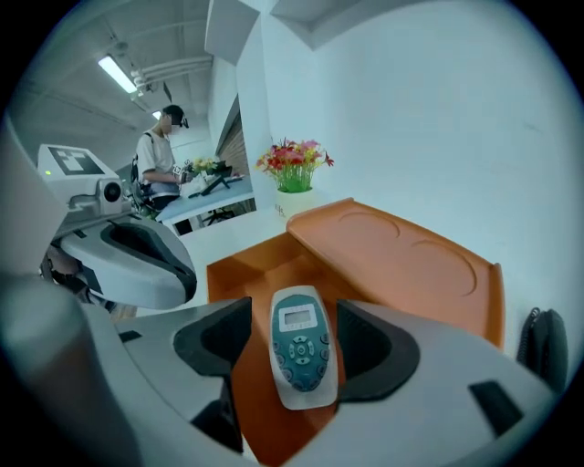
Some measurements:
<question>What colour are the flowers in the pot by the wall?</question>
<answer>Mostly red, pink and yellow</answer>
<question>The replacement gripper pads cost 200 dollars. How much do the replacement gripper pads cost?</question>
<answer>The replacement gripper pads cost 200 dollars.</answer>
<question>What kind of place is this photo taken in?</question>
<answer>It is taken indoors, in a room with pale walls and tables.</answer>
<question>Could you estimate how much farther the open orange box seen at (259, 269) is from the camera than the white oval remote control seen at (298, 357)? Roughly is fine. Use a full sentence.</question>
<answer>The extra depth of the open orange box seen at (259, 269) over the white oval remote control seen at (298, 357) is 103 mm.</answer>
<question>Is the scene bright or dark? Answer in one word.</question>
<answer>Bright</answer>
